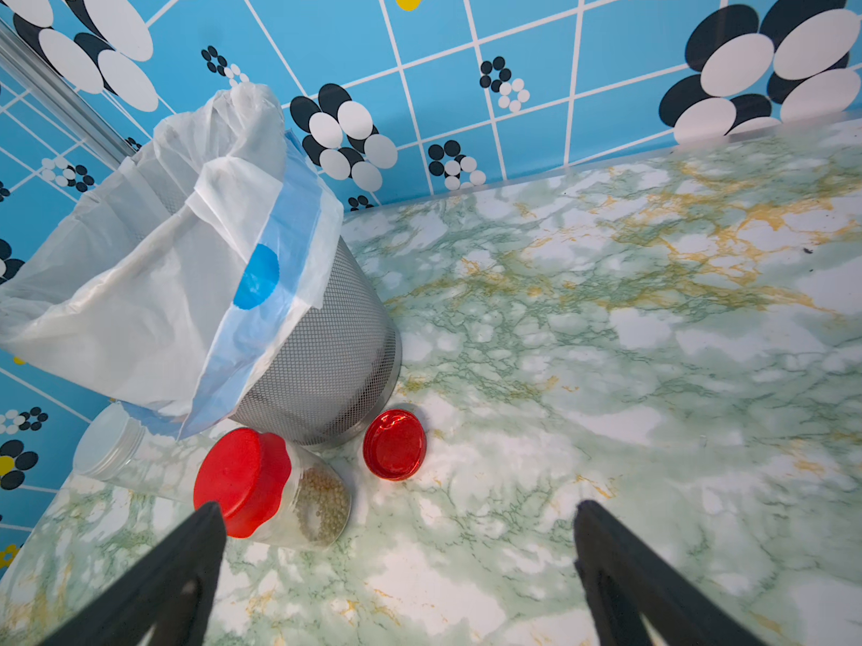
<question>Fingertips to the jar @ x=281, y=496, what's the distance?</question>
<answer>0.208 m</answer>
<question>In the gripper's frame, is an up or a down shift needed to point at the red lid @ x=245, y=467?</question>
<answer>down</answer>
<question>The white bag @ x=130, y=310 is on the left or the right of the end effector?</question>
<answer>left</answer>
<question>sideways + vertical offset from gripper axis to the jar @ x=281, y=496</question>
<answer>0.083 m left and 0.146 m down</answer>
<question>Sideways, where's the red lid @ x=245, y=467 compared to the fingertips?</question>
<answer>0.108 m left</answer>
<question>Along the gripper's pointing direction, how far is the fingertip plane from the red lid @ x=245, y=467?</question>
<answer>0.127 m</answer>
